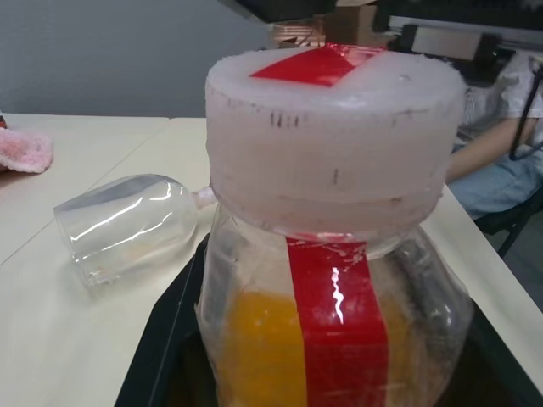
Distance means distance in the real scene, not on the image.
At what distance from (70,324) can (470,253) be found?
1.020ft

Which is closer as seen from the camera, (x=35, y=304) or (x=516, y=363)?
(x=516, y=363)

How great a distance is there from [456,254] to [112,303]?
0.901 ft

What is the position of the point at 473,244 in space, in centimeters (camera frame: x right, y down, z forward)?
(17.8, 3.6, 29.6)

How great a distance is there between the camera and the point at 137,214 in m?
0.234

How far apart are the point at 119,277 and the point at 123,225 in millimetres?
50

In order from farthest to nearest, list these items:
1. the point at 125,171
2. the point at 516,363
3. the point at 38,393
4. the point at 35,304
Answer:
the point at 125,171, the point at 35,304, the point at 38,393, the point at 516,363

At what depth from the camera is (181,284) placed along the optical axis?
69mm

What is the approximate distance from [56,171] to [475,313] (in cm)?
47.7

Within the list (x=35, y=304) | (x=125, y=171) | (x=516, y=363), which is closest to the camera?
(x=516, y=363)

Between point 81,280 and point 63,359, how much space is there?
70 mm

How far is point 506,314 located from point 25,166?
503mm

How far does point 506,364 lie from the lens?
61mm

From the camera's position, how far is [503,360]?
6.1cm

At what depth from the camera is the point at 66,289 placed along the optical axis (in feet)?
0.794

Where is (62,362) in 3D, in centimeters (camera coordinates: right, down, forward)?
(-12.3, 9.2, 19.2)

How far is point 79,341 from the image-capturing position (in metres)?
0.204

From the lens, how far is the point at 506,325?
0.222 meters

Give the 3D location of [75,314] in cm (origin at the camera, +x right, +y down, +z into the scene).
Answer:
(-13.4, 7.4, 22.2)

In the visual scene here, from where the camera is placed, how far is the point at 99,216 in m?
0.223

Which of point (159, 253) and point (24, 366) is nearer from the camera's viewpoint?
point (24, 366)

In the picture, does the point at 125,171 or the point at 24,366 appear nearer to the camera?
the point at 24,366

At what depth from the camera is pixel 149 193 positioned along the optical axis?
0.799 ft
